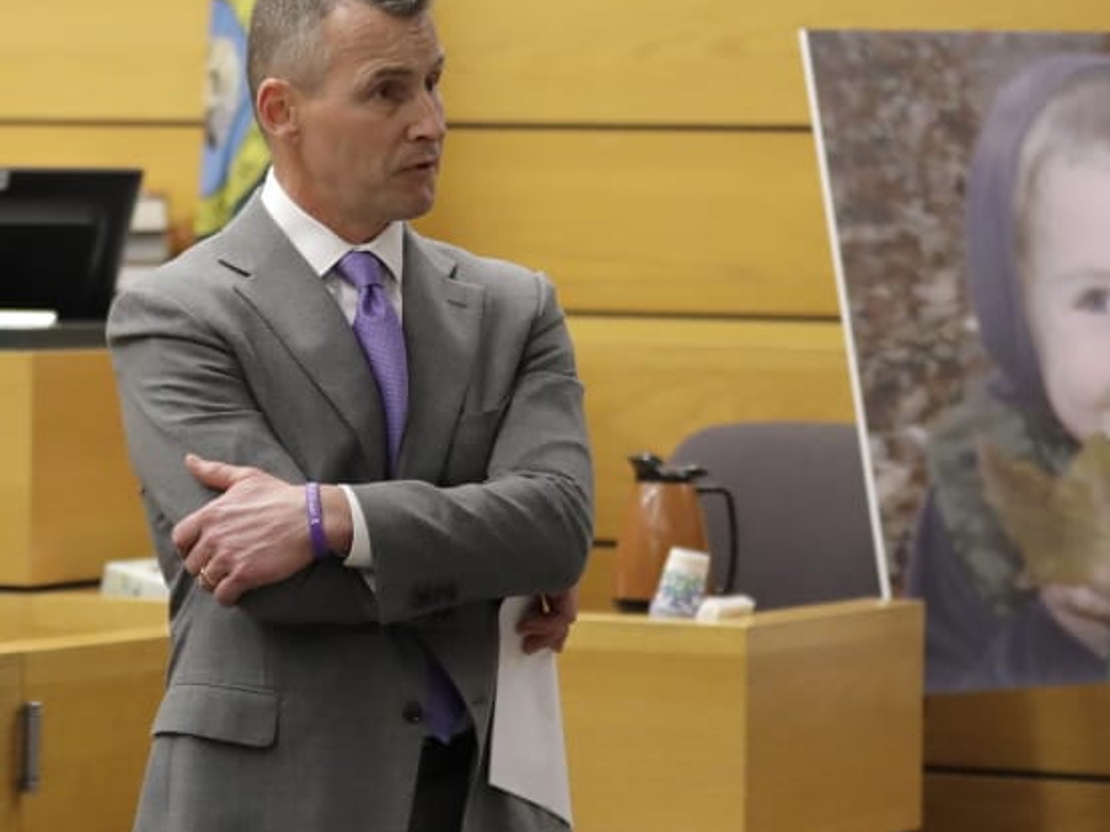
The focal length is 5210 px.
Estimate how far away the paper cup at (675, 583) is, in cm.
698.4
